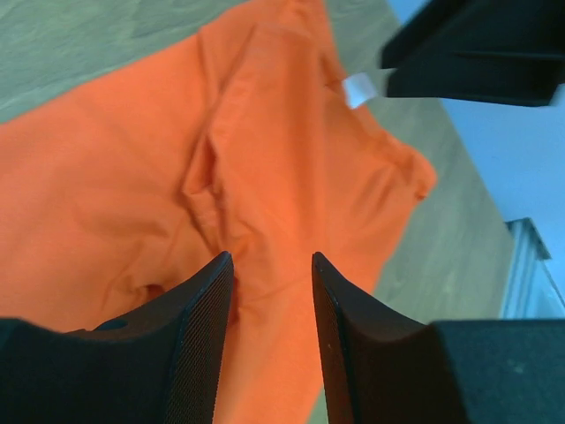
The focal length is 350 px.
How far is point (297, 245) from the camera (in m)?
0.227
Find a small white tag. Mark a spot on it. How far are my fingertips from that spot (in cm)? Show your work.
Where the fingertips would meet: at (271, 254), depth ≈ 14.9 cm
Small white tag: at (359, 88), depth ≈ 29.9 cm
Ahead = object depth - fingertip depth = 29.9 - 14.9 = 15.0 cm
Right of the fingertips ≈ 7.1 cm
Down from the fingertips ≈ -12.8 cm
Distance = √(ahead² + right² + down²) = √(15.0² + 7.1² + (-12.8)²) = 21.0 cm
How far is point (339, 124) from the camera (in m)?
0.272
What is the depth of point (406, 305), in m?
0.318
